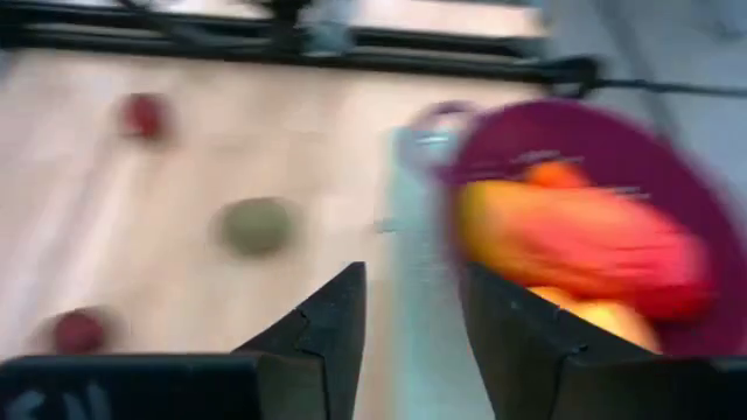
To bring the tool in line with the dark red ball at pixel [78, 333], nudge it left.
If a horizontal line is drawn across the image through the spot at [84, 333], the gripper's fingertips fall above it.
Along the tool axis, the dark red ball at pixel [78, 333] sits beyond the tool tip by 0.15 metres.
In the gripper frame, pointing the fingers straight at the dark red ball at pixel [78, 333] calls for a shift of 0.25 metres left and 0.14 metres down.
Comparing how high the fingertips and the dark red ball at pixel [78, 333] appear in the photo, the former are higher.
